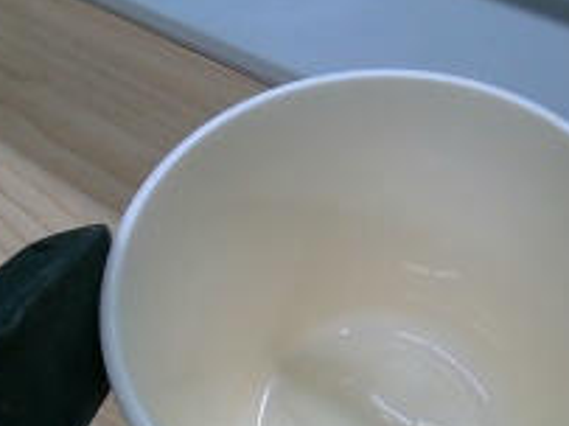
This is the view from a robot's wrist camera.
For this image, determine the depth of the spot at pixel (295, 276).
approx. 0.138 m
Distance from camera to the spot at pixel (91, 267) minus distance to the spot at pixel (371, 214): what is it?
approx. -0.044 m
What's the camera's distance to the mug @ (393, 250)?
approx. 0.137 m
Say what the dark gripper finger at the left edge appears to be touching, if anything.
It appears to be at or against the outer side of the white cup, though actual contact is hard to confirm.
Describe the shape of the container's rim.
The rim is round and curves smoothly, looking like part of an oval from this angle.
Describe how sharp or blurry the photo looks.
The photo is rather soft and slightly blurry, with little fine detail.
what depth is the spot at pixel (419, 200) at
approx. 0.126 m
